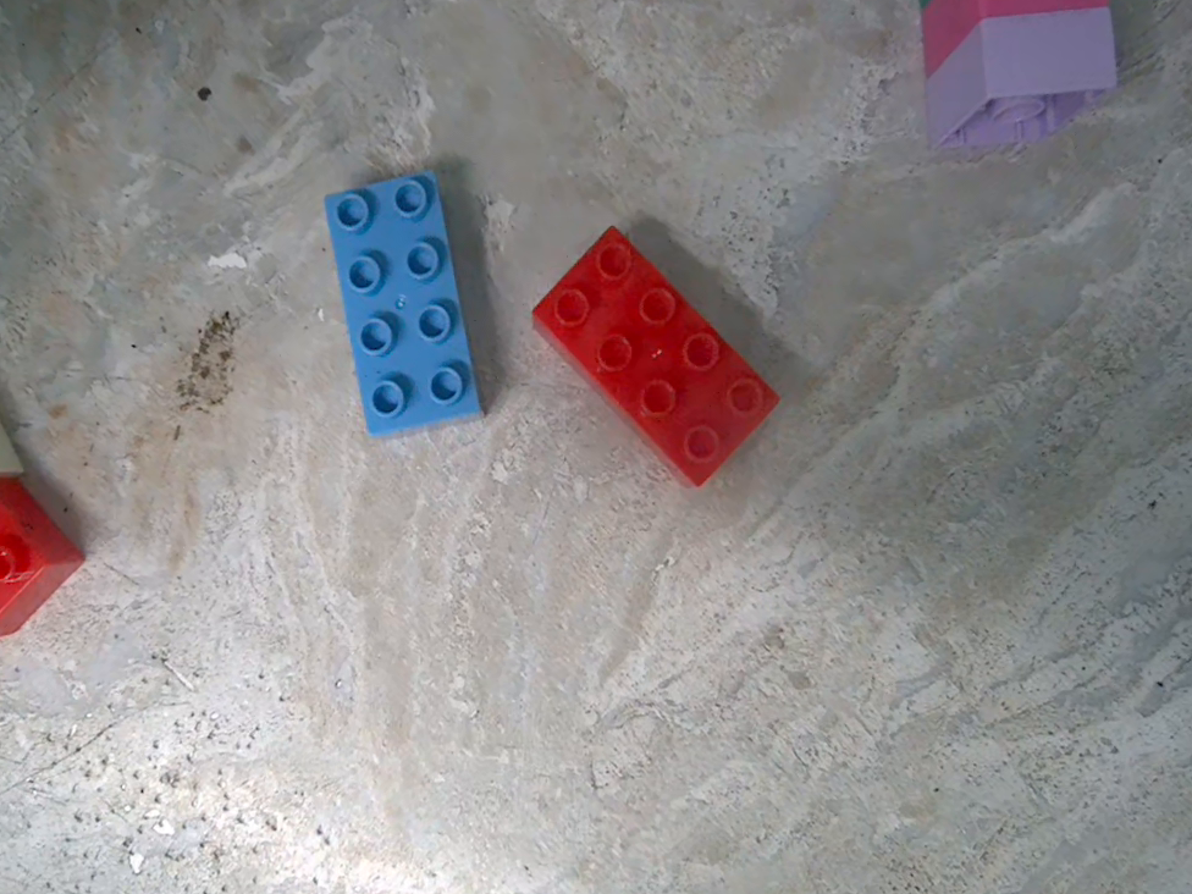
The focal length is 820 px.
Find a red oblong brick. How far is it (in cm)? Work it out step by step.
Position in the image: (657, 357)
Endpoints: (569, 269), (740, 446)
Size in pixels = √((740 − 569)² + (446 − 269)²) = 246 px
Real size ≈ 6.3 cm
Distance = focal length × real size / size in pixels = 820 × 6.3 / 246 = 21.0 cm
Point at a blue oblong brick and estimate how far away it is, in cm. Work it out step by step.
Position in the image: (404, 308)
Endpoints: (378, 182), (427, 427)
Size in pixels = √((427 − 378)² + (427 − 182)²) = 250 px
Real size ≈ 6.4 cm
Distance = focal length × real size / size in pixels = 820 × 6.4 / 250 = 21.0 cm
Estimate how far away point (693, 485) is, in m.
0.218
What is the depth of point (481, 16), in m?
0.244
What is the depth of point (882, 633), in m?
0.232
